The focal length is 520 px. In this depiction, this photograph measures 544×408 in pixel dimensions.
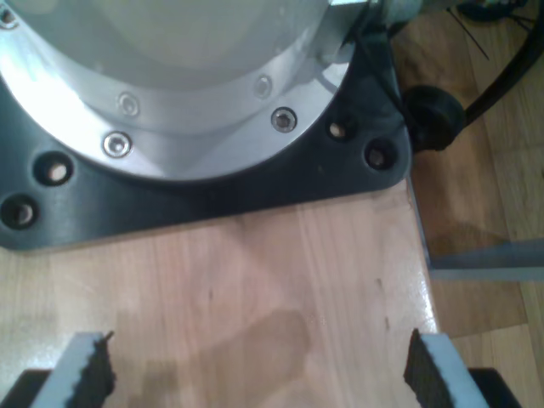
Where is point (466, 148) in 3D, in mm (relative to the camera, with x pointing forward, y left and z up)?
(987, -365, 113)

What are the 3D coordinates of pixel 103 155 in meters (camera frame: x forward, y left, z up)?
(0.159, 0.052, 0.016)

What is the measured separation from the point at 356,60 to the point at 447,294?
83.6 centimetres

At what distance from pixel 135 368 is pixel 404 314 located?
0.09m

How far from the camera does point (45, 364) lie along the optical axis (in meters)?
0.17

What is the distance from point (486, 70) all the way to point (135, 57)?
42.50 inches

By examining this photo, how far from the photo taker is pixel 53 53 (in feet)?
0.31

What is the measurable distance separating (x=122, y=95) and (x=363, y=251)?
10.9 cm

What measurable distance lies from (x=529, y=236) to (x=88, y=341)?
1.01m

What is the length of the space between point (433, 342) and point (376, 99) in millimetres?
101

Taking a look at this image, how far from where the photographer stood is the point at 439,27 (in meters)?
1.03

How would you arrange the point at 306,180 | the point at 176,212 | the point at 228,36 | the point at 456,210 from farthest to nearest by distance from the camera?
the point at 456,210 → the point at 306,180 → the point at 176,212 → the point at 228,36

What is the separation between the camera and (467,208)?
97.6 cm

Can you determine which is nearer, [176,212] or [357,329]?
[176,212]

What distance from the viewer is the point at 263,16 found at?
0.08 meters

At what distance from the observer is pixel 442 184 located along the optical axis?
972 mm

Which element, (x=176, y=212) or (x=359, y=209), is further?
(x=359, y=209)

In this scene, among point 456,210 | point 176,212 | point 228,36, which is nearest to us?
point 228,36

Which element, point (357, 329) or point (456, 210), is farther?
point (456, 210)

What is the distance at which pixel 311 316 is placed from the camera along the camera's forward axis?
0.597ft

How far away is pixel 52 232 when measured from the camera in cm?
17.0

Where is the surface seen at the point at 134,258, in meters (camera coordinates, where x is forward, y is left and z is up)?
(0.176, 0.047, -0.017)

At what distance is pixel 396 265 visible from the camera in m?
0.19
